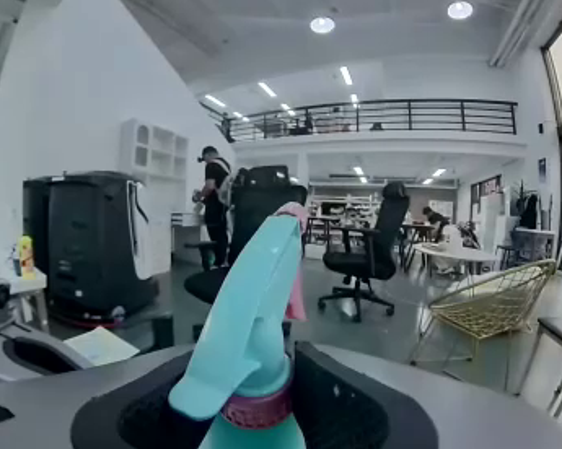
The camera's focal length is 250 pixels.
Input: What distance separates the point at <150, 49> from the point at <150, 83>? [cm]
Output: 52.0
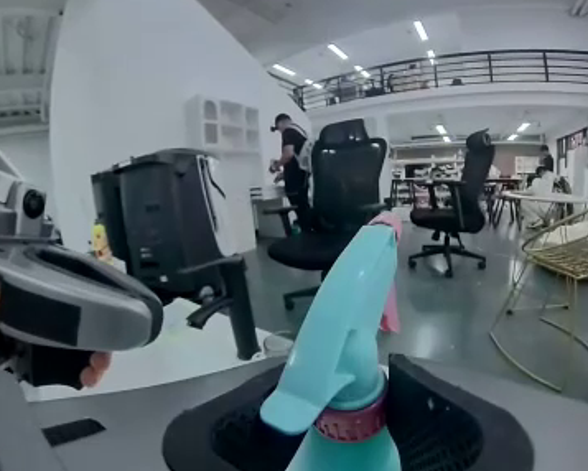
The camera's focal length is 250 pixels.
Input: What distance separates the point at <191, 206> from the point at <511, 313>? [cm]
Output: 198.1
